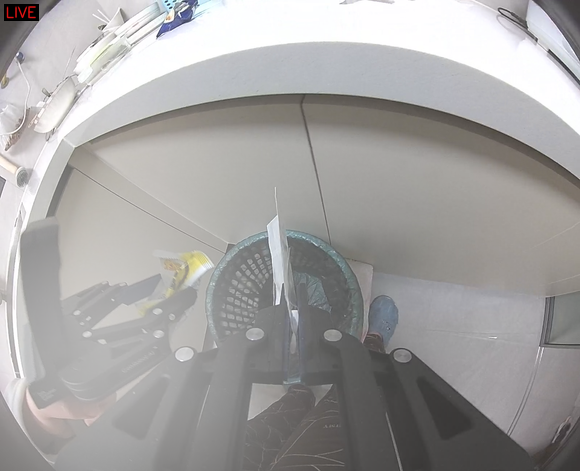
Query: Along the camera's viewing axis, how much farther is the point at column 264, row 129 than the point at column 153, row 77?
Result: 2.9 inches
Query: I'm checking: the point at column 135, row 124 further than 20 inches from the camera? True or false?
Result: false
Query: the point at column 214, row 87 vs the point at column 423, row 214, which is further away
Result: the point at column 423, row 214
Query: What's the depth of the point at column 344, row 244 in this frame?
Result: 19.1 inches
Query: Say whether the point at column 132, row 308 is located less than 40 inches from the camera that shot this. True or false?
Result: true
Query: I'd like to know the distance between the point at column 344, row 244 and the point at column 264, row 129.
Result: 13.8 inches
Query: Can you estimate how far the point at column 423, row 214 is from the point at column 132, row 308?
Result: 25.9 inches
